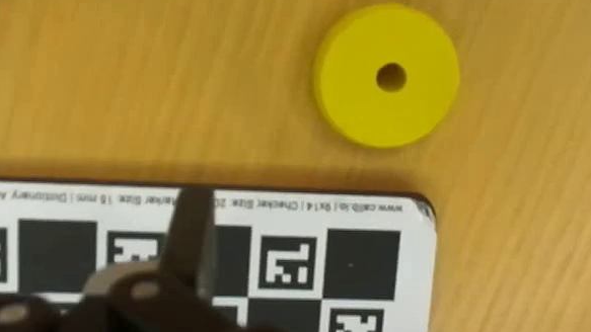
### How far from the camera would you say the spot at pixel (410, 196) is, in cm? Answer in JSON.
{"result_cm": 20.0}

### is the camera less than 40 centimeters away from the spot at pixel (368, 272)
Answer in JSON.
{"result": true}

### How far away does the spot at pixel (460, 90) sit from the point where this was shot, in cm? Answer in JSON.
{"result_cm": 20.1}

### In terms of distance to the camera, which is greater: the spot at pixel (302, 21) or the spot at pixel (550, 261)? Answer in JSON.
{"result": "spot at pixel (550, 261)"}

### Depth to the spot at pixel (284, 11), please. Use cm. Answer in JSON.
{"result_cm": 18.8}

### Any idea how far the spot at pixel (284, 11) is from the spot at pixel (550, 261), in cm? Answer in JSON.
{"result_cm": 10.8}

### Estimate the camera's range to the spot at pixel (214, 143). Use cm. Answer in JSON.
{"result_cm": 19.8}

